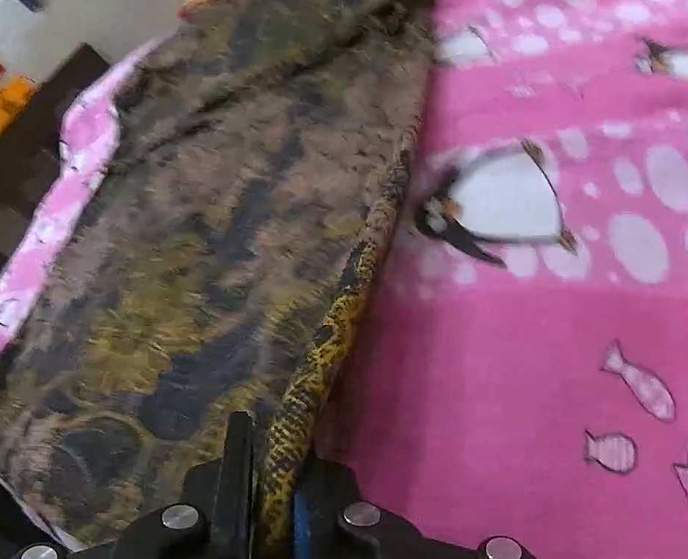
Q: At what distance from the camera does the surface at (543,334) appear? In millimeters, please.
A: Estimated at 112 millimeters.
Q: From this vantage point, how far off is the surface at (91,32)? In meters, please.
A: Looks like 1.60 meters.
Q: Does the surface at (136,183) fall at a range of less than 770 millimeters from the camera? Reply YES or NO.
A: YES
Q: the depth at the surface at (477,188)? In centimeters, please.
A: Around 15 centimeters.
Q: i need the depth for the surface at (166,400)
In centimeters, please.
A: Somewhere near 18 centimeters.
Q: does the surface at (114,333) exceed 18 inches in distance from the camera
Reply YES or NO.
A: NO
